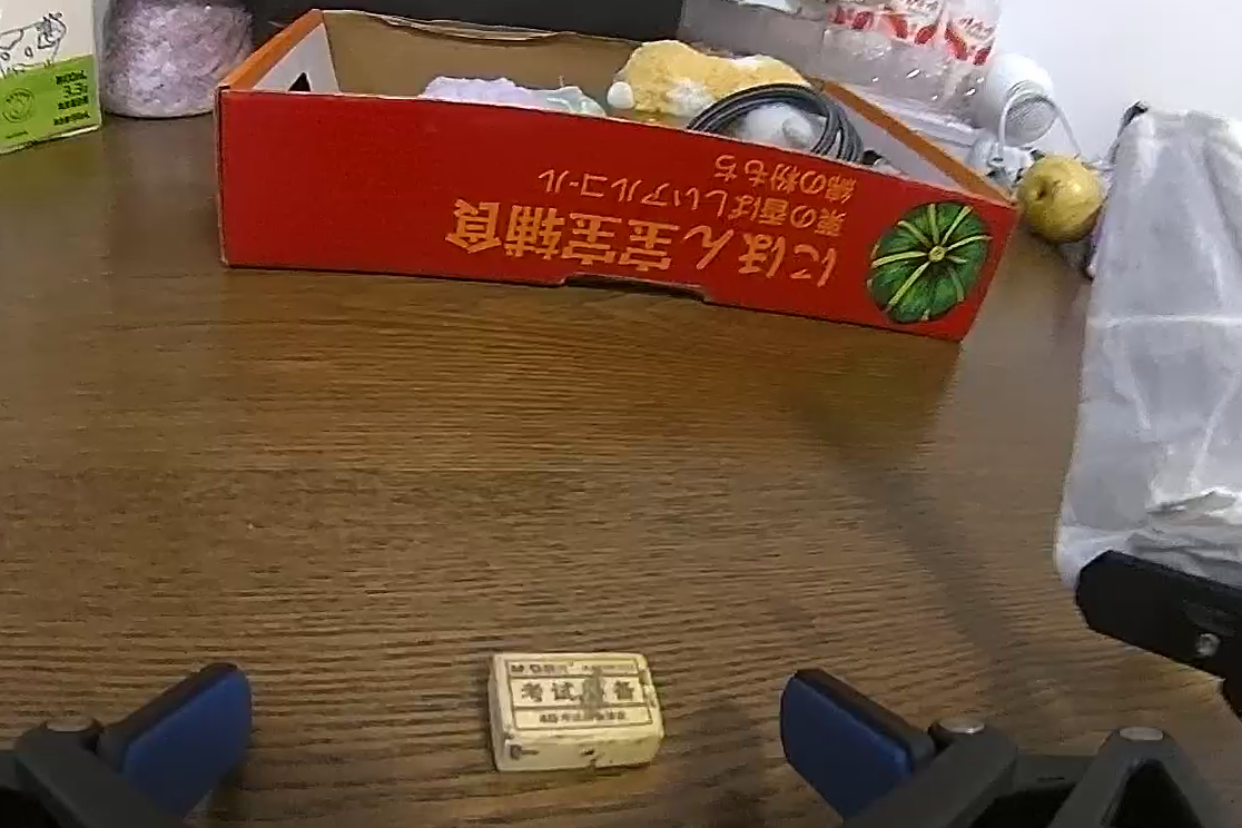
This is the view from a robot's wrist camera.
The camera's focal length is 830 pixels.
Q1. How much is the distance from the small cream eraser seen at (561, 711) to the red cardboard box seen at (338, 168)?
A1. About 0.207 m.

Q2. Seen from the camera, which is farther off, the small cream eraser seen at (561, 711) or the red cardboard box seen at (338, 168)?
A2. The red cardboard box.

